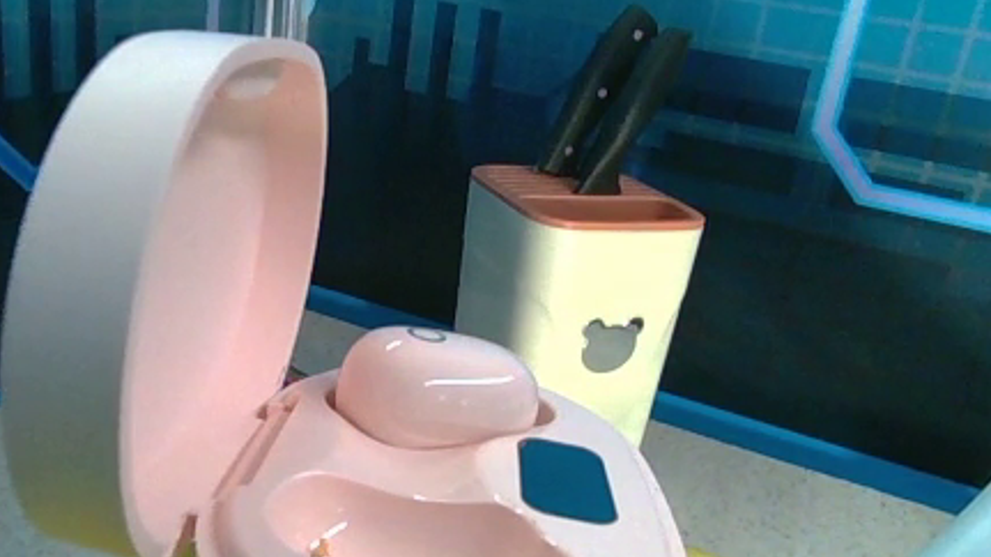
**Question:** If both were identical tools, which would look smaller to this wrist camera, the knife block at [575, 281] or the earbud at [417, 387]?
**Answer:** the knife block

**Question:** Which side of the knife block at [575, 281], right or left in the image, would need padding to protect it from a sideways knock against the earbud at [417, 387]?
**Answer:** left

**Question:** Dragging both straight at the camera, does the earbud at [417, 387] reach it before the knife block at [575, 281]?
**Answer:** yes

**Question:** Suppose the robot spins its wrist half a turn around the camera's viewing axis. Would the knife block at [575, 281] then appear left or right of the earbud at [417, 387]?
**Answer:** left

